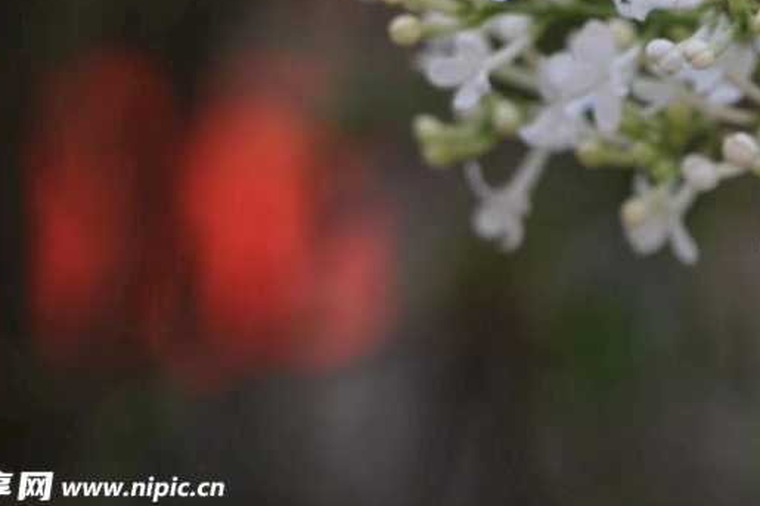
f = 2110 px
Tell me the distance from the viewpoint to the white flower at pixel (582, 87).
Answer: ~28.5 centimeters
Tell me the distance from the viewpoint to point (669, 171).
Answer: ~30.0 centimeters
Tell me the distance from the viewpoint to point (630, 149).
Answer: ~30.2 centimeters
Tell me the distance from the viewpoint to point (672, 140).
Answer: ~30.1 centimeters
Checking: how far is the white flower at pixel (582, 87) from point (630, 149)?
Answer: ~2.1 centimeters
